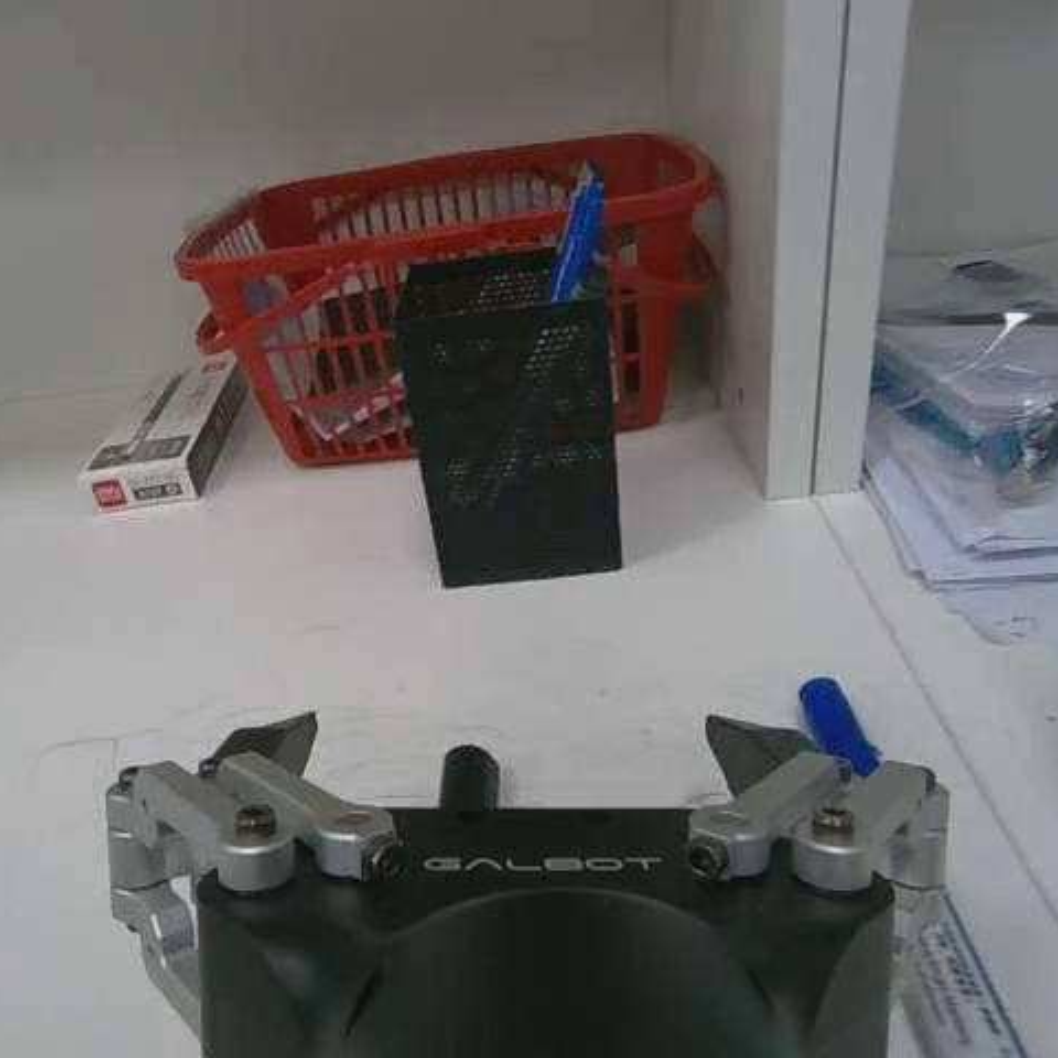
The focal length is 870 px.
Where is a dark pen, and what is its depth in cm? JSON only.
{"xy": [470, 770], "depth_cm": 24.8}
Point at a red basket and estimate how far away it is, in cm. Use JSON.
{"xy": [435, 241], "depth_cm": 35.7}
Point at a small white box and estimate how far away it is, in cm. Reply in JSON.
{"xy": [173, 433], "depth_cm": 46.0}
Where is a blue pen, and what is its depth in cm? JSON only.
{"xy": [832, 717], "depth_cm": 24.3}
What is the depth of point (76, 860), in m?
0.256
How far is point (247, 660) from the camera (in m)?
0.325
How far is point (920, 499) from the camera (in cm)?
33.2
